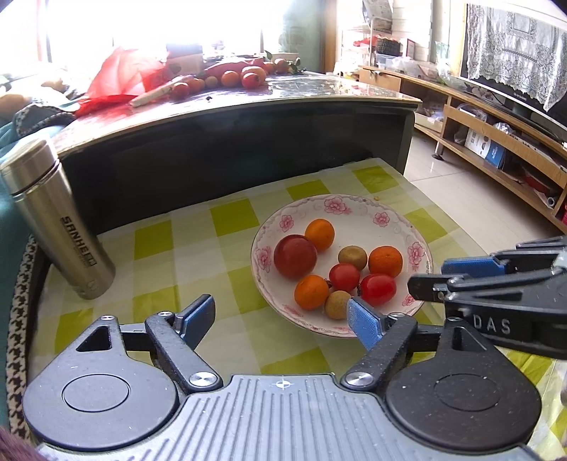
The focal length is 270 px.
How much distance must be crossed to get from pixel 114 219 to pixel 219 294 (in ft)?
0.680

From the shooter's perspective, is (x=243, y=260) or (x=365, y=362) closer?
(x=365, y=362)

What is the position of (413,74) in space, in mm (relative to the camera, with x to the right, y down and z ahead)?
(786, -993, 1223)

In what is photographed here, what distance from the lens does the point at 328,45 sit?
7.374 ft

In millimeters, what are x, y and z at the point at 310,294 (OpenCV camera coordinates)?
(24, 47, 224)

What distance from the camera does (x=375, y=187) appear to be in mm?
376

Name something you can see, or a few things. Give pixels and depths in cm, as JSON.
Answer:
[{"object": "dark red apple", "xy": [295, 256], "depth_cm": 24.6}, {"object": "steel flask", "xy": [59, 227], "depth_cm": 18.8}]

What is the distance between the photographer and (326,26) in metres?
2.112

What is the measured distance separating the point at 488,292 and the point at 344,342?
0.153 m

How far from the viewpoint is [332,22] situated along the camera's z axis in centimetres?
200.5

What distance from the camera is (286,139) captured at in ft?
1.157

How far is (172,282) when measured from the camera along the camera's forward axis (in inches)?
10.74

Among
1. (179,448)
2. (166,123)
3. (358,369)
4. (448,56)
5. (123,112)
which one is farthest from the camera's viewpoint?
(448,56)

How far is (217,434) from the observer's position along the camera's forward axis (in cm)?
4.1

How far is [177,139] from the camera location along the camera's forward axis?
291 mm

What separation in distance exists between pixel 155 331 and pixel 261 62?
20.74 inches

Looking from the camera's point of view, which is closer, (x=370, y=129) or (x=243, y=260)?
(x=243, y=260)

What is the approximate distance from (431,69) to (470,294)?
1641mm
